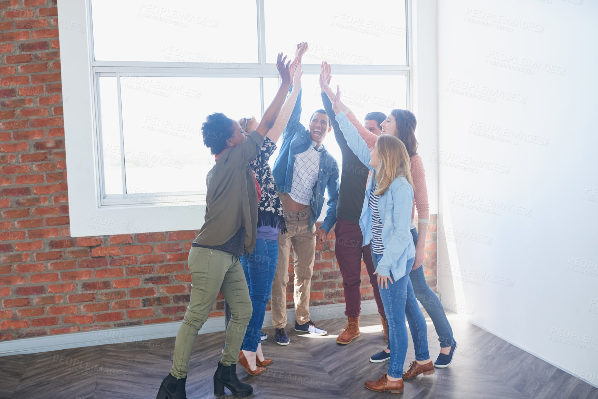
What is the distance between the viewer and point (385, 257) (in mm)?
2072

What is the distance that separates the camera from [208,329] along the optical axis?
10.6 feet

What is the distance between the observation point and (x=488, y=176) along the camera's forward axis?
3055 mm

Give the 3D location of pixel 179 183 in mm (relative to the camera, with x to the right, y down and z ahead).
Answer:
(-931, -127, 3342)

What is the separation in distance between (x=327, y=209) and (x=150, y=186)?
4.53 ft

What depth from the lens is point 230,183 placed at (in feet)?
6.74

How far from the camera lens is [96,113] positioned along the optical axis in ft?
10.2

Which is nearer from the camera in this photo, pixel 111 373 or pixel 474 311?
pixel 111 373

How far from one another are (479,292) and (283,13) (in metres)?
2.65

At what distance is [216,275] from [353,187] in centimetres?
119

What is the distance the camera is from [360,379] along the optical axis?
8.03 feet

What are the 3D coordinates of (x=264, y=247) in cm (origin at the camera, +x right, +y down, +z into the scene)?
(-19, 26, 234)

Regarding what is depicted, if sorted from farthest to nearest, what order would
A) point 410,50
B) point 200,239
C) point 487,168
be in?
point 410,50 → point 487,168 → point 200,239

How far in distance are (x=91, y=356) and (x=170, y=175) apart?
1.38 meters

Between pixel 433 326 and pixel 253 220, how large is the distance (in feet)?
6.02

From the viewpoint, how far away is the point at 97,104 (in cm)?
310

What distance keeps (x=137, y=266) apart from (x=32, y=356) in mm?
888

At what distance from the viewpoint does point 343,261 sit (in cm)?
295

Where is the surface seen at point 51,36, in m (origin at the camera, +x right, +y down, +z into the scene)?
(-1.68, -1.11, 2.91)

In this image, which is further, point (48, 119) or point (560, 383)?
point (48, 119)

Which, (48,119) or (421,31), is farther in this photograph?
(421,31)

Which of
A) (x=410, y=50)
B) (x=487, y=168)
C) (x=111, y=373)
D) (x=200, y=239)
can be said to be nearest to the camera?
(x=200, y=239)

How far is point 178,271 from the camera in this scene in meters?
3.17
